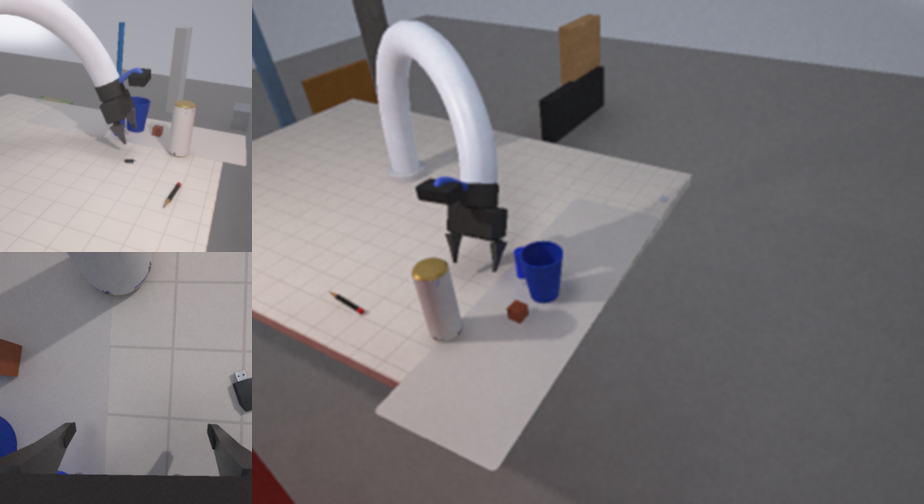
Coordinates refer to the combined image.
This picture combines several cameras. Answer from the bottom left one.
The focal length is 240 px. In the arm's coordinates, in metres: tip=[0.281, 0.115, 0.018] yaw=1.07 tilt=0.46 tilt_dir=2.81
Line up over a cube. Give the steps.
Cube: at (3, 357)
Spot straight below the gripper: (148, 421)
Offset right in the image ≈ -0.103 m
Offset up in the image ≈ 0.045 m
Image right, in the arm's axes = (cos(yaw), sin(yaw)) = (cos(1.07), sin(1.07)) = (0.480, 0.877)
Image up, in the arm's axes = (-sin(yaw), cos(yaw)) = (-0.877, 0.480)
Move = offset right × image right + offset up × image up = -0.103 × (0.480, 0.877) + 0.045 × (-0.877, 0.480) = (-0.089, -0.069) m
Target = tip + move = (0.281, 0.115) + (-0.089, -0.069) = (0.192, 0.046) m
Length of the move = √((-0.089)² + (-0.069)²) = 0.113 m
Already lined up (within 0.02 m)? 0.113 ≥ 0.02, so no
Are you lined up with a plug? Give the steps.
Plug: at (246, 392)
Spot straight below the gripper: (148, 421)
Offset right in the image ≈ 0.070 m
Offset up in the image ≈ 0.022 m
Image right, in the arm's axes = (cos(yaw), sin(yaw)) = (cos(1.07), sin(1.07)) = (0.480, 0.877)
Image up, in the arm's axes = (-sin(yaw), cos(yaw)) = (-0.877, 0.480)
Move = offset right × image right + offset up × image up = 0.070 × (0.480, 0.877) + 0.022 × (-0.877, 0.480) = (0.014, 0.072) m
Target = tip + move = (0.281, 0.115) + (0.014, 0.072) = (0.295, 0.187) m
Length of the move = √(0.014² + 0.072²) = 0.073 m
Lined up (within 0.02 m)? 0.073 ≥ 0.02, so no
